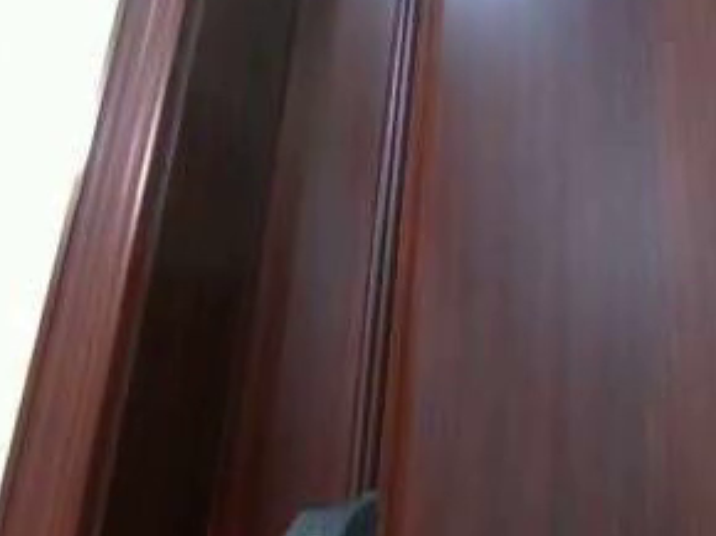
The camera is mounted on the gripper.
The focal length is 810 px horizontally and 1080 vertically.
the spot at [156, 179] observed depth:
62 cm
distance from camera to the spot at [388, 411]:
57 cm
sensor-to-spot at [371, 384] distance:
59 cm
